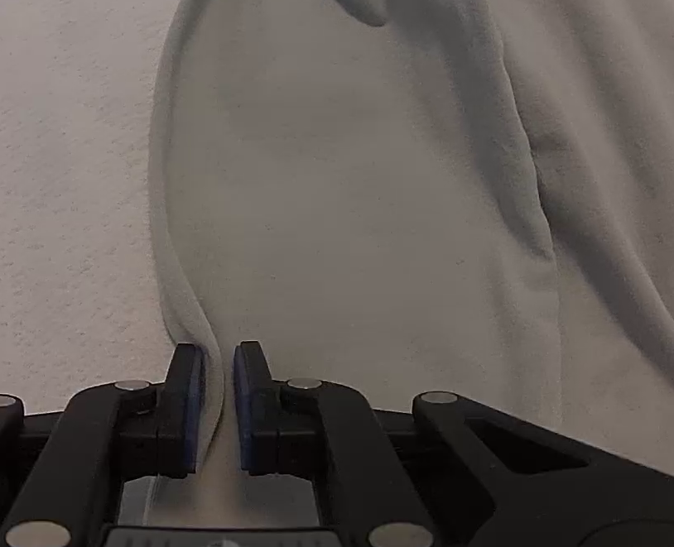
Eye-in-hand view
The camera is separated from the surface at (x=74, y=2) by 21.2 cm.
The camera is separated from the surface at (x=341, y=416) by 10.0 cm.
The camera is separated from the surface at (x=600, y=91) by 22.2 cm.
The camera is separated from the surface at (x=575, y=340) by 19.1 cm.
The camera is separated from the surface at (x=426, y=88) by 20.0 cm.
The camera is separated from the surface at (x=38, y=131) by 19.5 cm.
